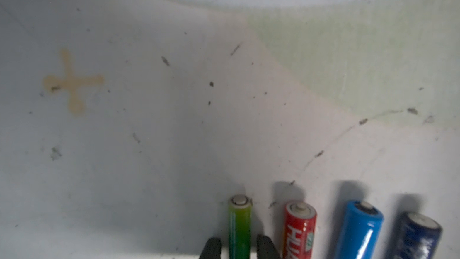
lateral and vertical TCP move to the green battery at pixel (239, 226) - Right 0.000 metres; up 0.013 metres
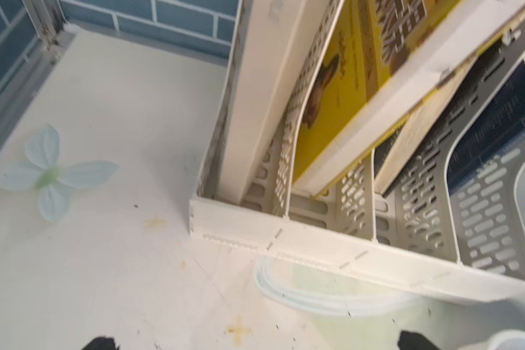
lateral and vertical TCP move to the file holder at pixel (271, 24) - Right 0.006 metres; up 0.082 metres
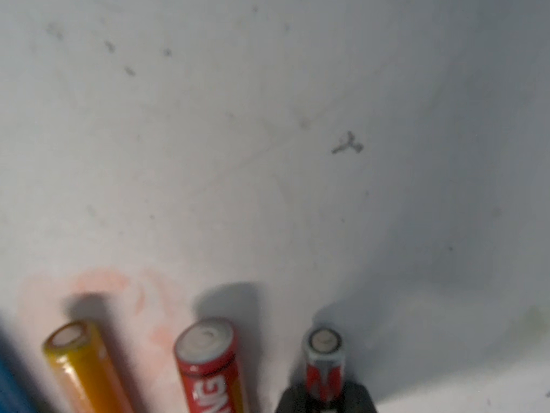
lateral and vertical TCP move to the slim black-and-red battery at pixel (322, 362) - Right 0.001 metres; up 0.020 metres
